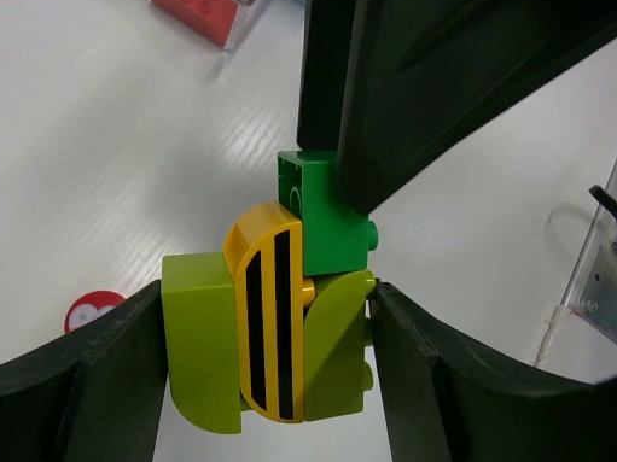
**Question:** Point (152, 370) and point (38, 118): which of them is farther from the lens?
**Answer:** point (38, 118)

**Question:** Quick one: depth of the dark green brick at pixel (320, 214)?
**Answer:** 12.6 cm

**Question:** From this vantage point, how far off is point (470, 391)?
**Answer:** 6.7 cm

**Question:** Estimate depth: point (502, 132).
**Answer:** 43.4 cm

**Question:** which one is more distant point (275, 313) or point (473, 169)
**Answer:** point (473, 169)

**Question:** camera to point (115, 256) distance pls
**Answer:** 30.4 cm

**Question:** Tell me how far it is between the dark green brick at pixel (320, 214) and point (115, 256).
**Answer:** 22.1 cm

